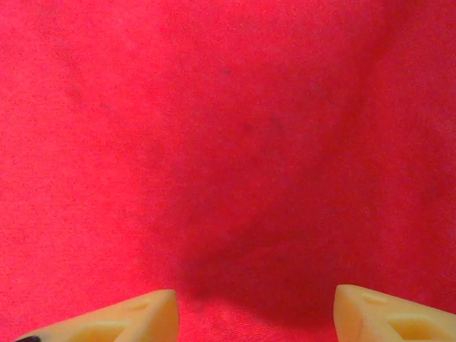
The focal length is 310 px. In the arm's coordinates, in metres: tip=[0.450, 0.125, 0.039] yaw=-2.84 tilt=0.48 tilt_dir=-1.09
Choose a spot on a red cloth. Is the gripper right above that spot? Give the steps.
Red cloth: pixel (248, 156)
Where the gripper would land: (260, 284)
Error right in the image ≈ -0.003 m
Error up in the image ≈ 0.047 m
Image right, in the arm's axes = (cos(yaw), sin(yaw)) = (cos(-2.84), sin(-2.84)) = (-0.955, -0.297)
Image up, in the arm's axes = (-sin(yaw), cos(yaw)) = (0.297, -0.955)
Move = error right * image right + error up * image up = -0.003 * (-0.955, -0.297) + 0.047 * (0.297, -0.955) = (0.017, -0.044) m
Goal = tip + move = (0.450, 0.125) + (0.017, -0.044) = (0.467, 0.081) m
Length of the move = sqrt(0.017^2 + (-0.044)^2) = 0.047 m
Lined up (within 0.02 m)? 0.047 >= 0.02, so no
